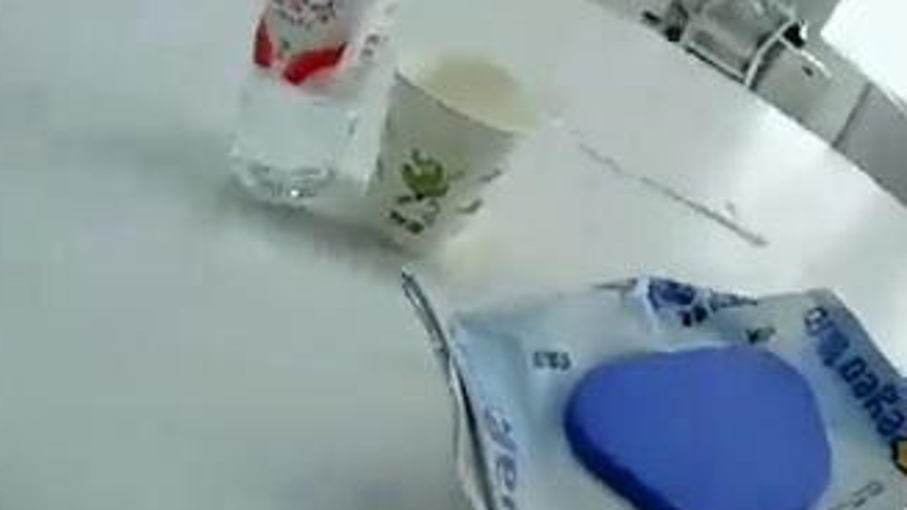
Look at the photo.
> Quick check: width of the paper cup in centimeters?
roughly 5.3cm
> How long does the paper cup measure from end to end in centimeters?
roughly 9.7cm
